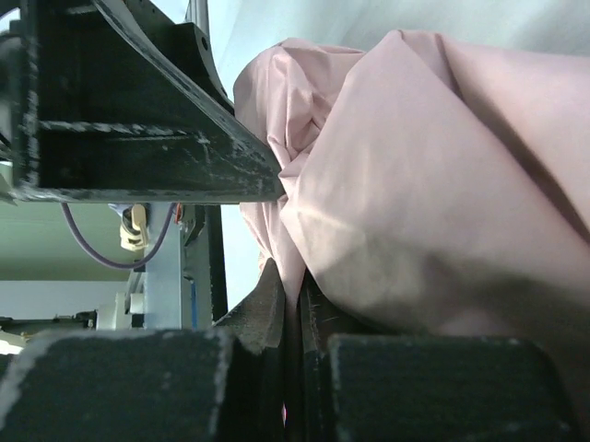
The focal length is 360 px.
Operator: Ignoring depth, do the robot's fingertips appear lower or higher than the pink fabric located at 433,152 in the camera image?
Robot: lower
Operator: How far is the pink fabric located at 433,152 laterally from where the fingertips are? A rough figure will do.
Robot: right: 0.03 metres
